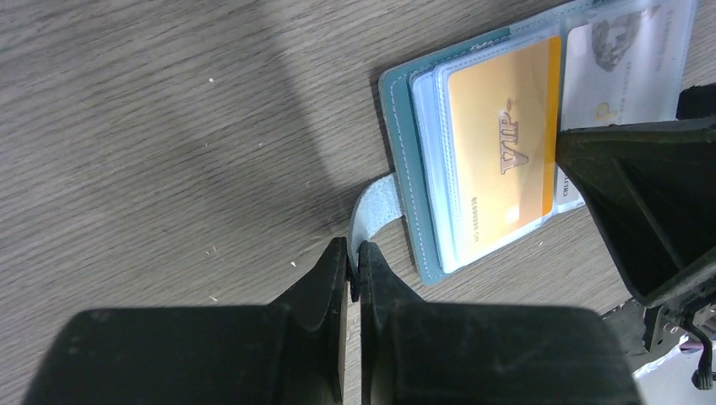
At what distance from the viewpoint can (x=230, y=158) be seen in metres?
0.127

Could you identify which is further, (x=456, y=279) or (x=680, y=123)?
(x=456, y=279)

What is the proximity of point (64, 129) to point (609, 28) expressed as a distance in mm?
200

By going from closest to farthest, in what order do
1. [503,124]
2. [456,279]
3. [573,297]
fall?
[503,124] < [456,279] < [573,297]

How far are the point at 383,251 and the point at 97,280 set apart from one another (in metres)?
0.113

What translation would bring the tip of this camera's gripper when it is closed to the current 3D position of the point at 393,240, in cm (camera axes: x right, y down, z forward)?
(2.0, -0.1, 2.0)

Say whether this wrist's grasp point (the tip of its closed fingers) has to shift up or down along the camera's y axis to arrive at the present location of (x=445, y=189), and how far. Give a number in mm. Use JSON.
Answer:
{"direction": "up", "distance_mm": 24}

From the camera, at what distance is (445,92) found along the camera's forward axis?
0.134 meters

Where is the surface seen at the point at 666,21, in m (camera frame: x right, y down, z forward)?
(0.131, -0.077, 0.154)

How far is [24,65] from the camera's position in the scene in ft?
0.320

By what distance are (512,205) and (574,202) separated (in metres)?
0.043

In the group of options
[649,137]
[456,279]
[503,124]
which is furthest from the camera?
[456,279]

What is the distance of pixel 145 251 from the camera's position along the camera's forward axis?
13.0 centimetres

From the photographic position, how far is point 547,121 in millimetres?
158

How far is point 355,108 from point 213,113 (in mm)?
50

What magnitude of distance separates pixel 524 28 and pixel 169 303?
0.580 ft

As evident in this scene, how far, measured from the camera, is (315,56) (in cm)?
12.3

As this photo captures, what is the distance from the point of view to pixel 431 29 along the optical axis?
0.134 meters

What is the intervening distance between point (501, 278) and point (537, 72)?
0.118 meters

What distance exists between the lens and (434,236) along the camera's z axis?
0.166 m

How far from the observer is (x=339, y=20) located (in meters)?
0.121

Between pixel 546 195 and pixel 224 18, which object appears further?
pixel 546 195

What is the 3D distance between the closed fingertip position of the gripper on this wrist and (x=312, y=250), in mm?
17

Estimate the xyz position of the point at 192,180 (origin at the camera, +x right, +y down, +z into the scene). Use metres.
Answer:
(-0.057, -0.008, 0.126)

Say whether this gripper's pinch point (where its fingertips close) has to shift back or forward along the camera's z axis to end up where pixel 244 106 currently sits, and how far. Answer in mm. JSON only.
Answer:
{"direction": "back", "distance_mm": 28}

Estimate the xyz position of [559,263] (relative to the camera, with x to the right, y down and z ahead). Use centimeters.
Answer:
(12.7, 3.8, 22.8)

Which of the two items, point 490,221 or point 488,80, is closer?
point 488,80
